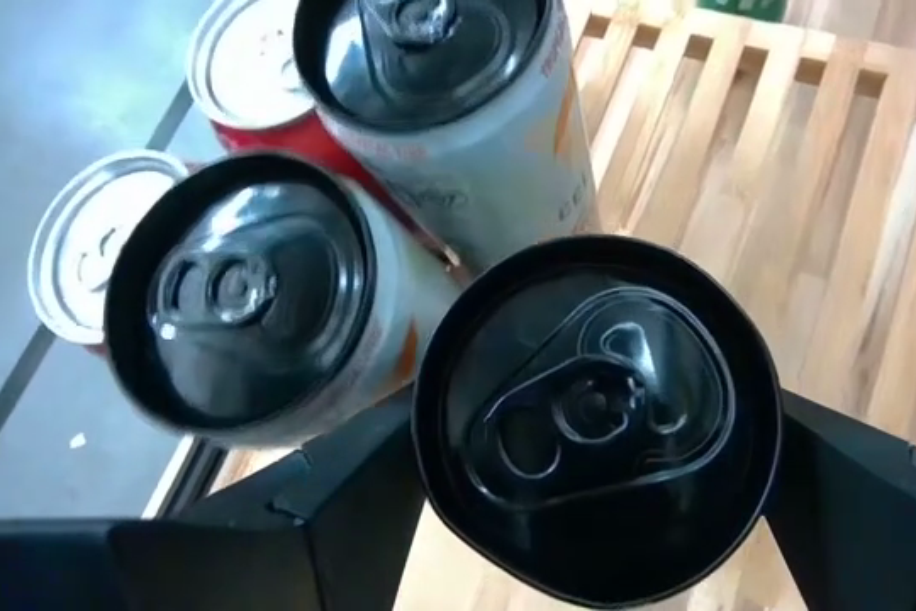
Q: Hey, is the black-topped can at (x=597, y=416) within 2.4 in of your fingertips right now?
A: Yes.
